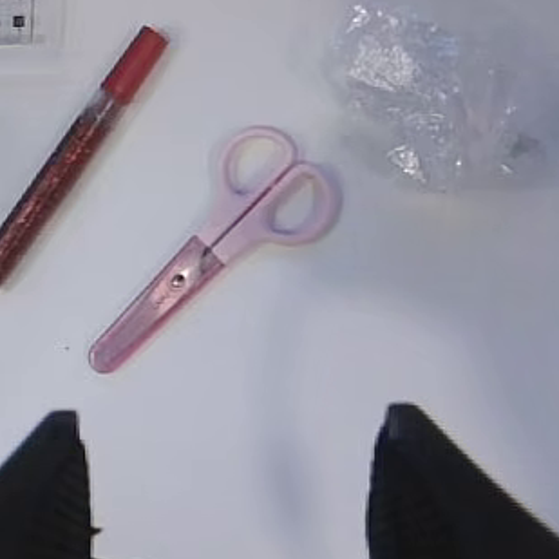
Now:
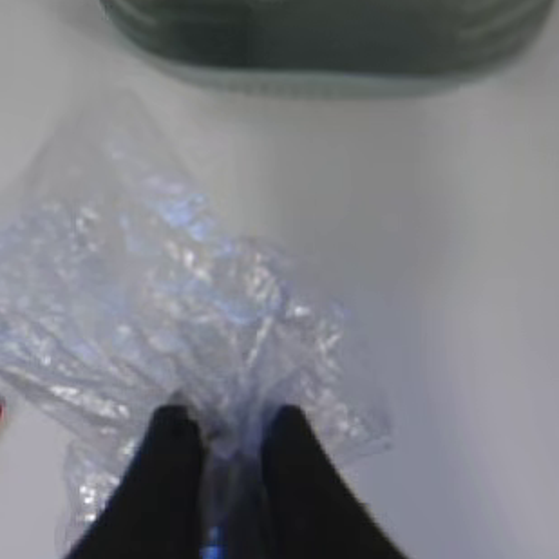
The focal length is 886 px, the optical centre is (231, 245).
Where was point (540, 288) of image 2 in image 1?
out of view
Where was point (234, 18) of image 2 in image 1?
out of view
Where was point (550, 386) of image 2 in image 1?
out of view
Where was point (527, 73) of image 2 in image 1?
out of view
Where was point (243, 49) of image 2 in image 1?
out of view
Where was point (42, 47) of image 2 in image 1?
out of view
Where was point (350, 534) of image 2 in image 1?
on the gripper
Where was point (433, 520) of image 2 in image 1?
out of view
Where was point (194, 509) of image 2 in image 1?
on the gripper
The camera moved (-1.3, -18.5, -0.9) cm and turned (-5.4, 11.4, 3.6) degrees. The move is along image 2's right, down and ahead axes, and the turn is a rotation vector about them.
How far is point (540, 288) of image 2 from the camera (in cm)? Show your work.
Match in image 1: out of view, so can't triangulate
Estimated depth ≈ 36.1 cm
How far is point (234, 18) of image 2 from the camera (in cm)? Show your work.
Match in image 1: out of view, so can't triangulate
Estimated depth ≈ 36.6 cm
